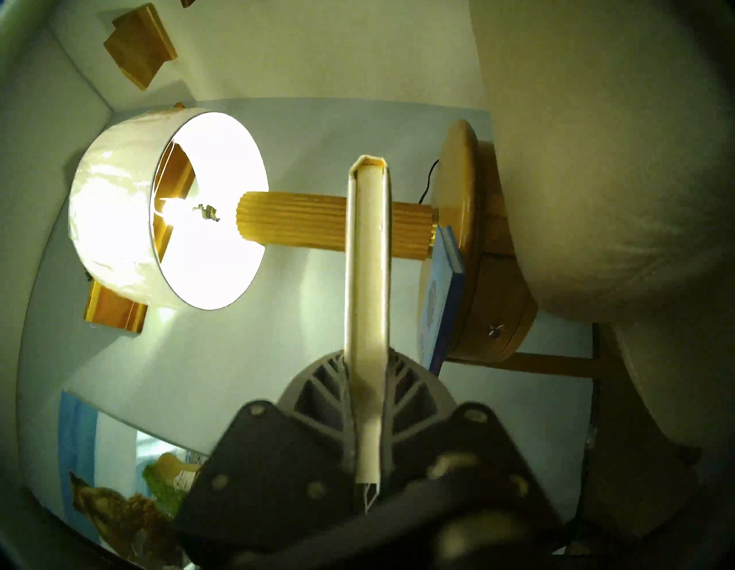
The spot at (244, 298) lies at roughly 95.0 cm from the camera.
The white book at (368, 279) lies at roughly 11.7 cm from the camera.
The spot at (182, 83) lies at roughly 117.4 cm from the camera.
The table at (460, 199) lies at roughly 36.4 cm from the camera.
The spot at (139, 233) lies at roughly 43.1 cm from the camera.
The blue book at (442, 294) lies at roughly 31.8 cm from the camera.
